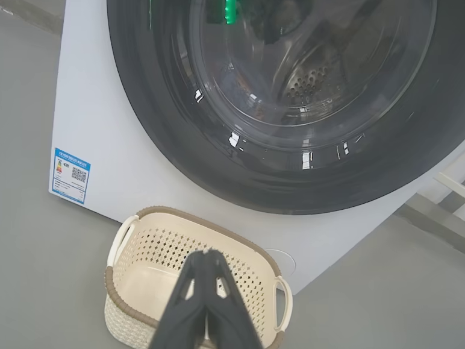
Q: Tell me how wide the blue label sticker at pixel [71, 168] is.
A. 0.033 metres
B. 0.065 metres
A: B. 0.065 metres
